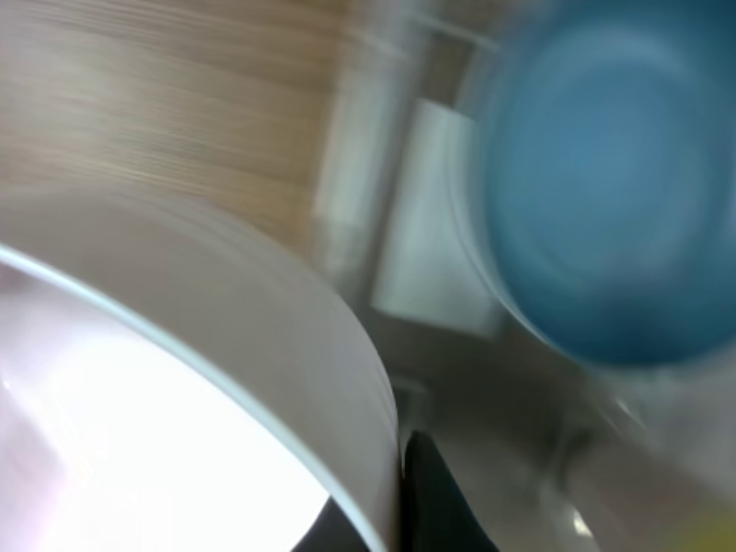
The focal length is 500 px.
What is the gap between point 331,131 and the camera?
0.931 ft

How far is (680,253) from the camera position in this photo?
273mm

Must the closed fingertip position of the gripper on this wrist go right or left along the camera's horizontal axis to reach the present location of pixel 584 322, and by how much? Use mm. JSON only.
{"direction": "right", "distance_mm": 110}

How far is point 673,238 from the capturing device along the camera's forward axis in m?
0.274

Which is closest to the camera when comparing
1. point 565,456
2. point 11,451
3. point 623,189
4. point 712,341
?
point 11,451

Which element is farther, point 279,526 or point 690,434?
point 690,434

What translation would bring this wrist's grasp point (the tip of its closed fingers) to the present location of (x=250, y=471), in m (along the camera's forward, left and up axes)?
(0.028, 0.034, -0.014)

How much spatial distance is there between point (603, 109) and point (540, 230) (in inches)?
2.97

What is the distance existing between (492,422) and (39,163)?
300 mm

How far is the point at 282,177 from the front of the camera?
285 millimetres

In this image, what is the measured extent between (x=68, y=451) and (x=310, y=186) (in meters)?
0.195

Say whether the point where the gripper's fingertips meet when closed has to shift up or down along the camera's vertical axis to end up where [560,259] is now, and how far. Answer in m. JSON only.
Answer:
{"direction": "up", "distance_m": 0.043}

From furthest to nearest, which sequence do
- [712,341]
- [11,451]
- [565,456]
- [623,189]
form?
[565,456] > [623,189] > [712,341] > [11,451]

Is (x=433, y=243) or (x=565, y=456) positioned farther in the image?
(x=565, y=456)

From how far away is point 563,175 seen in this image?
27.0cm

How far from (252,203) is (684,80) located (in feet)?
0.822

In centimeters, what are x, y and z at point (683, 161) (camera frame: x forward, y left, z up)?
(27.0, -18.0, 6.5)

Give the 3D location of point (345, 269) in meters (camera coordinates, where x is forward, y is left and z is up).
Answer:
(0.294, 0.012, 0.004)

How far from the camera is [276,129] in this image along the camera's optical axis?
282 mm

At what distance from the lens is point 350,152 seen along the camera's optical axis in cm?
28.6

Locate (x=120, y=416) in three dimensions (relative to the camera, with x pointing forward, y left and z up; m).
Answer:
(0.121, 0.058, -0.033)

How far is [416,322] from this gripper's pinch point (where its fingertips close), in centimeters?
20.8

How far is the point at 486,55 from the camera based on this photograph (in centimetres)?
28.2

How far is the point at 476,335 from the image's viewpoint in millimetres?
305

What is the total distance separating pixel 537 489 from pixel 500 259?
169mm

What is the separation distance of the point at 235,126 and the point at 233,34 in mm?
49
